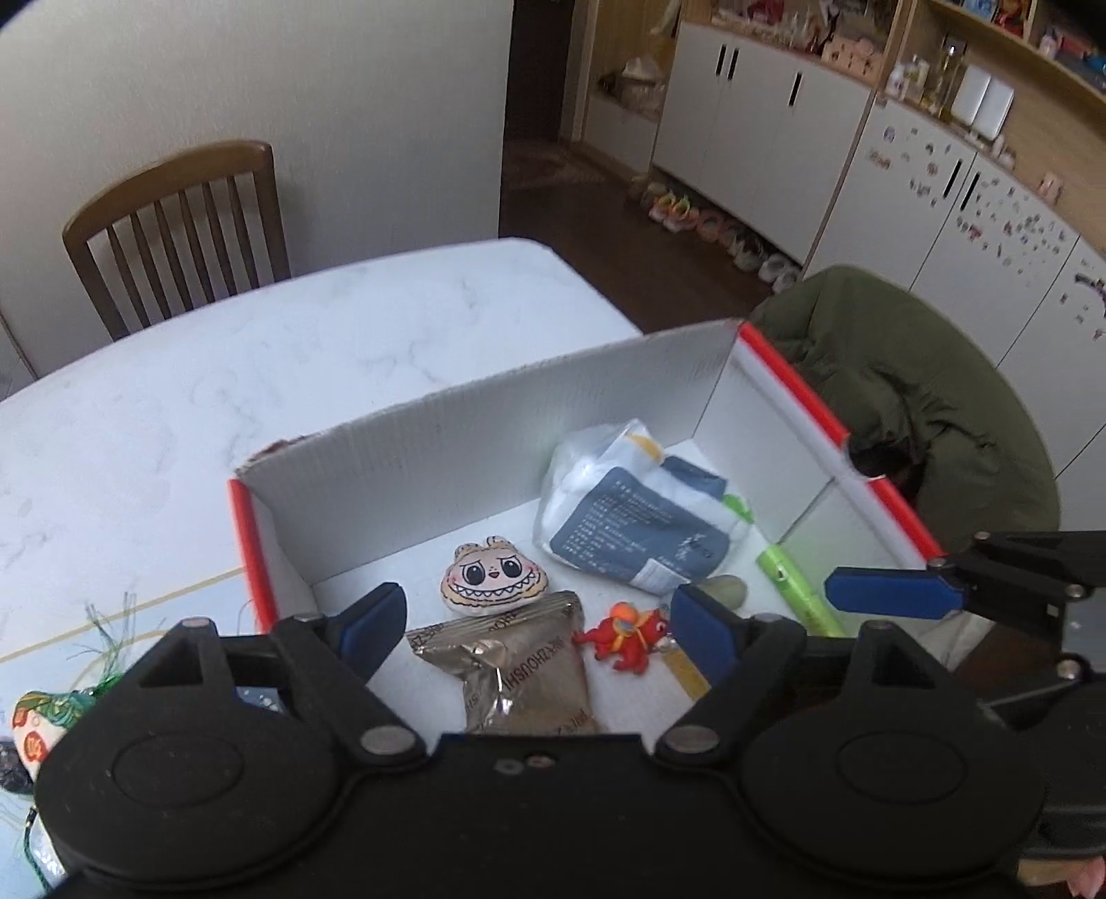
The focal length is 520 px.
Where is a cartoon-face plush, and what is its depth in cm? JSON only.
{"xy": [494, 577], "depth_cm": 25.0}
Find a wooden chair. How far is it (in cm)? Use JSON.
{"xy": [173, 173], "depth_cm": 64.3}
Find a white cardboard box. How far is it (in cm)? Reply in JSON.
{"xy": [483, 444], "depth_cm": 25.8}
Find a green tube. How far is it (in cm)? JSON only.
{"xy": [798, 588], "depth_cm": 28.5}
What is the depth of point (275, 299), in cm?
42.2
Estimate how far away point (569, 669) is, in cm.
23.4
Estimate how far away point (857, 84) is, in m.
1.122
